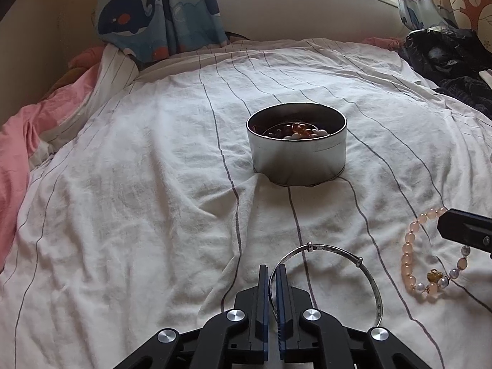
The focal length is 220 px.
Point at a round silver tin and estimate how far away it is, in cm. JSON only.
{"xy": [296, 144], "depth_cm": 17.0}
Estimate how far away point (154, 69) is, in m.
0.585
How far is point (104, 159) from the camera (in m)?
0.215
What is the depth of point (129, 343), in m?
0.091
